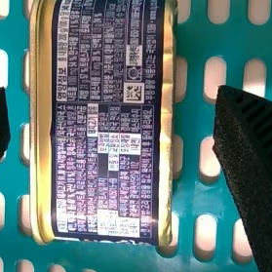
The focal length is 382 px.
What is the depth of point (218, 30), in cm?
17.7
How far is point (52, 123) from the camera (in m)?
0.13
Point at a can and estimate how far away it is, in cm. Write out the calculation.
Pixel: (107, 122)
Edges: (29, 119), (173, 120)
Span in the image = √((173 − 29)² + (120 − 119)²) = 144 px
Actual span ≈ 5.0 cm
Distance from the camera = focal length × actual span / span in the image = 382 × 5.0 / 144 = 13.3 cm
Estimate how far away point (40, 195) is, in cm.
13.6
